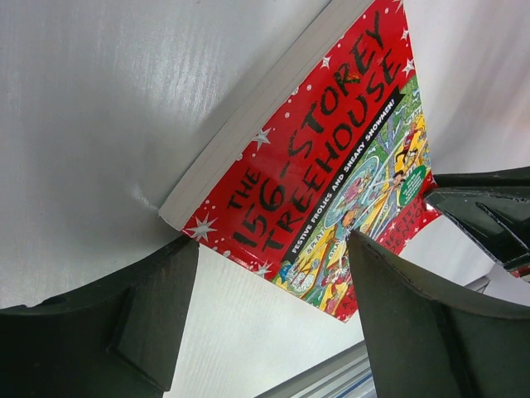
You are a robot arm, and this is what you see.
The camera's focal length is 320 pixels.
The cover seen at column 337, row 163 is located 5.2 cm from the end effector's fingertips.
